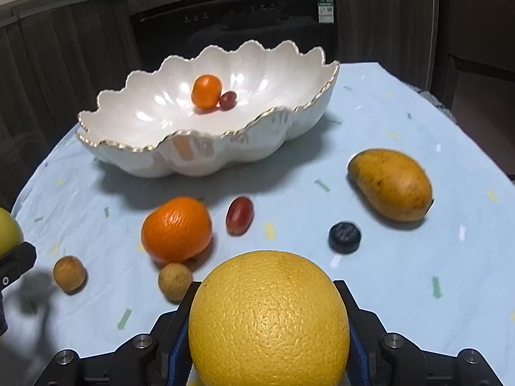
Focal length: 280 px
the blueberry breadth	2.0 centimetres.
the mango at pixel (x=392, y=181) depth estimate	16.7 centimetres.
